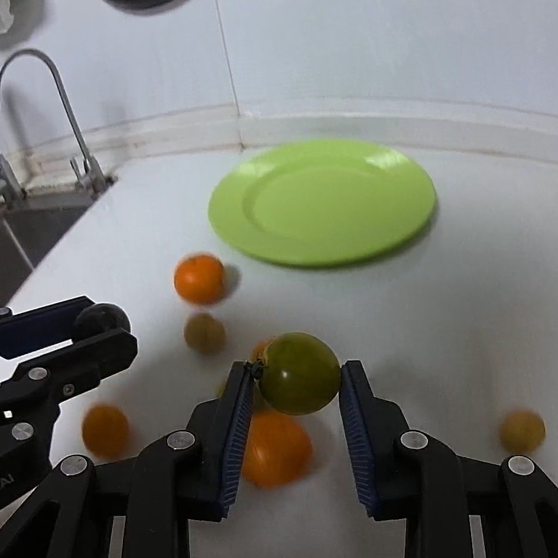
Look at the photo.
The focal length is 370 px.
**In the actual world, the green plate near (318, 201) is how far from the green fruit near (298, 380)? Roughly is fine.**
11 inches.

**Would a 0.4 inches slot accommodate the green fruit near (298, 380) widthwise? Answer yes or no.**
No.

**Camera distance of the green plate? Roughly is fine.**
14 inches.

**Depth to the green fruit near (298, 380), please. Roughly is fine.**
4 inches.

